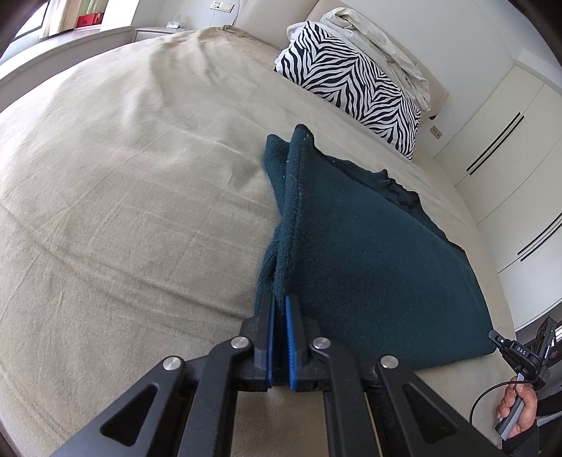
The depth of the spot at <169, 373> is 5.4 cm.
Of the pair the spot at <242, 123> and the spot at <191, 195>, the one farther out is the spot at <242, 123>.
The camera depth at the spot at <96, 141> is 12.8 cm.
The distance from the camera to the spot at <207, 95> is 25.7 cm.
The camera is separated from the spot at <284, 160> by 21.4 cm.
Measured from the camera, the spot at <369, 303> is 15.8 cm away.
